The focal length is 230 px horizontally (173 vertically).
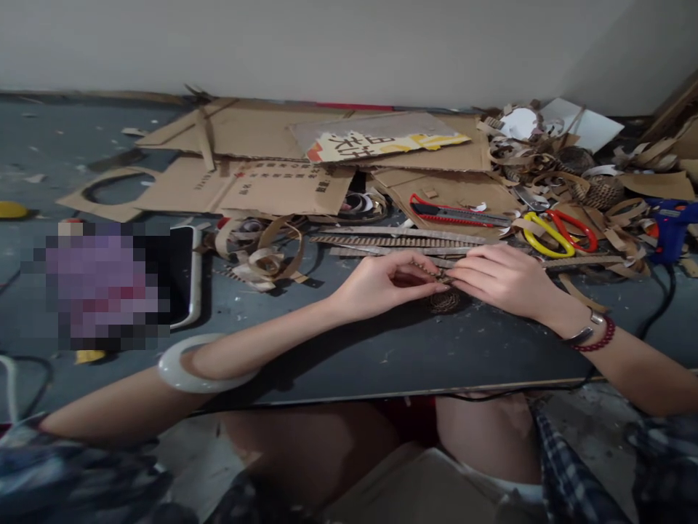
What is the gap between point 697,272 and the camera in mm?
166

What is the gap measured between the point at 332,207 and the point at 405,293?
18.7 cm

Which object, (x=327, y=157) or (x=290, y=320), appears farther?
(x=327, y=157)

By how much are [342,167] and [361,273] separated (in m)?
0.25

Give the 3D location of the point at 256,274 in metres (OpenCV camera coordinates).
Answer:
(-0.089, 0.017, 0.303)

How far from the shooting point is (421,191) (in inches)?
12.76

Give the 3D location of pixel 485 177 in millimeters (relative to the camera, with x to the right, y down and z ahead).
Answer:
(205, -181, 318)

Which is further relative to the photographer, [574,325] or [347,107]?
[347,107]

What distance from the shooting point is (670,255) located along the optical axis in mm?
171

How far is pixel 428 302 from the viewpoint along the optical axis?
0.24 m

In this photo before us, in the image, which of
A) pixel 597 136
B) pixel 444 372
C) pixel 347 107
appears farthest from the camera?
pixel 347 107

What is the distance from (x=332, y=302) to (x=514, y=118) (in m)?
0.48

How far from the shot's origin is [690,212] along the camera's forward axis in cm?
14.3

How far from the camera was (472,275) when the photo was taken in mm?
188

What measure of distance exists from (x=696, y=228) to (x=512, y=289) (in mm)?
370

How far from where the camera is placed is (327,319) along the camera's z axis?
231 mm

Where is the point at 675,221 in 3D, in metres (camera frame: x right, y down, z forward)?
(0.392, -0.069, 0.159)

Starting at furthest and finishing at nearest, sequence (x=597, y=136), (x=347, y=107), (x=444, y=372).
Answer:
(x=347, y=107), (x=597, y=136), (x=444, y=372)

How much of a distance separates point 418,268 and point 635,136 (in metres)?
0.68

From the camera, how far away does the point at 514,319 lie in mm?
219

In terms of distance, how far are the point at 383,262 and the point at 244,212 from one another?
210 mm

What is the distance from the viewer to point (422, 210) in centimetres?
29.1

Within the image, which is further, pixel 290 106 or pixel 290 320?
pixel 290 106
